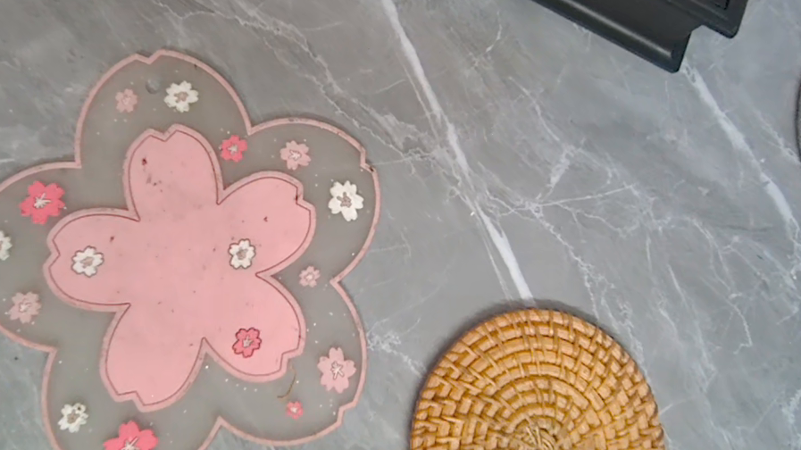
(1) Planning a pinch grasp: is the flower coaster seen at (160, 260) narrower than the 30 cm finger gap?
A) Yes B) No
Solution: A) Yes
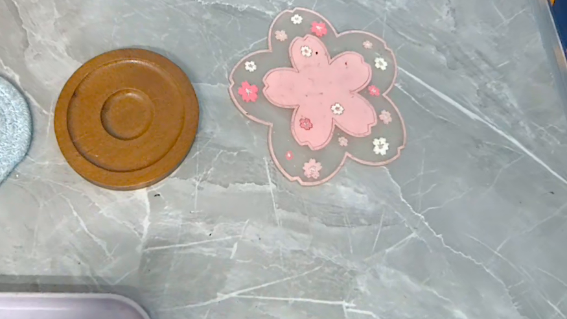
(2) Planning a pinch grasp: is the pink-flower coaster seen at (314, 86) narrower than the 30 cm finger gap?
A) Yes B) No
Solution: A) Yes
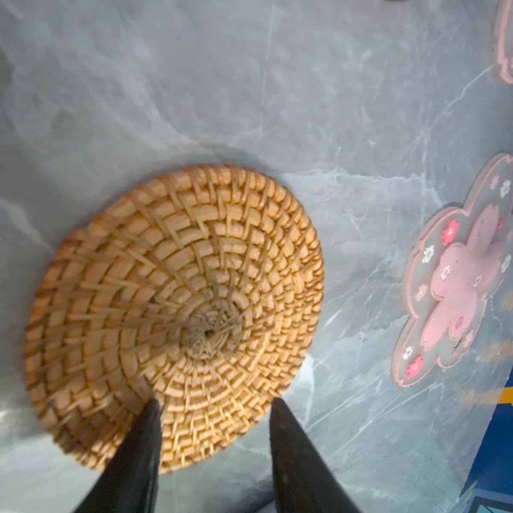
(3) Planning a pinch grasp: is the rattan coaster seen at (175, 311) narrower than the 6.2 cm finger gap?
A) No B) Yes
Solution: A) No
